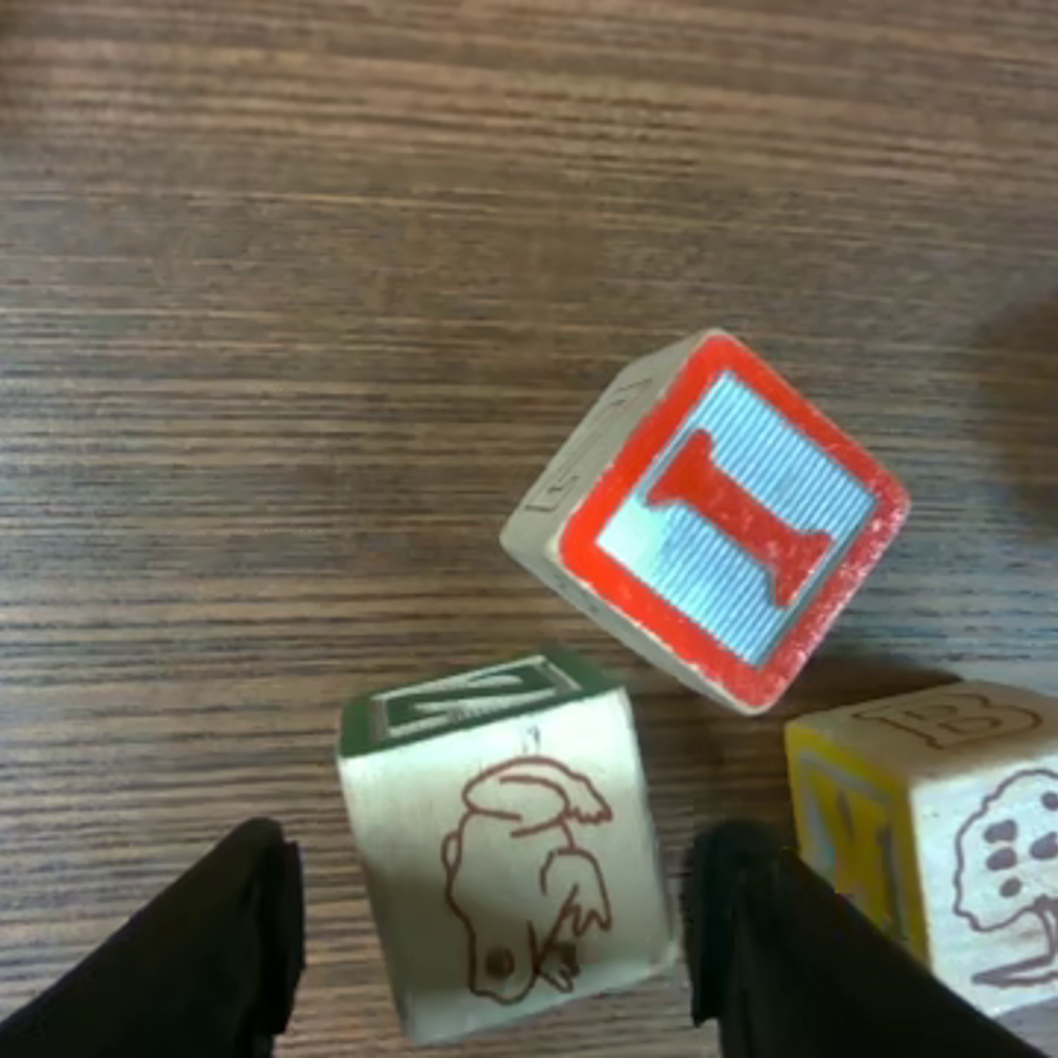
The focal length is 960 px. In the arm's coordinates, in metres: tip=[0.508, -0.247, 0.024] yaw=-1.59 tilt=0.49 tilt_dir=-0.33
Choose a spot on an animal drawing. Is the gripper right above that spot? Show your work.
Animal drawing: pixel (501, 839)
Spot straight below the gripper: (500, 868)
Offset right in the picture ≈ -0.001 m
Offset up in the picture ≈ 0.004 m
Picture right, in the arm's axes = (cos(yaw), sin(yaw)) = (cos(-1.59), sin(-1.59)) = (-0.019, -1.000)
Picture up, in the arm's axes = (-sin(yaw), cos(yaw)) = (1.000, -0.019)
Move = offset right · picture right + offset up · picture up = -0.001 · (-0.019, -1.000) + 0.004 · (1.000, -0.019) = (0.004, 0.001) m
Goal = tip + move = (0.508, -0.247) + (0.004, 0.001) = (0.512, -0.246) m
Length of the move = √(0.004² + 0.001²) = 0.004 m
Lined up (within 0.02 m)? 0.004 < 0.02, so yes
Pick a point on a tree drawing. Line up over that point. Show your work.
Tree drawing: pixel (997, 839)
Spot straight below the gripper: (500, 868)
Offset right in the picture ≈ 0.055 m
Offset up in the picture ≈ 0.001 m
Picture right, in the arm's axes = (cos(yaw), sin(yaw)) = (cos(-1.59), sin(-1.59)) = (-0.019, -1.000)
Picture up, in the arm's axes = (-sin(yaw), cos(yaw)) = (1.000, -0.019)
Move = offset right · picture right + offset up · picture up = 0.055 · (-0.019, -1.000) + 0.001 · (1.000, -0.019) = (0.000, -0.055) m
Goal = tip + move = (0.508, -0.247) + (0.000, -0.055) = (0.508, -0.302) m
Length of the move = √(0.000² + (-0.055)²) = 0.055 m
Already lined up (within 0.02 m)? 0.055 ≥ 0.02, so no
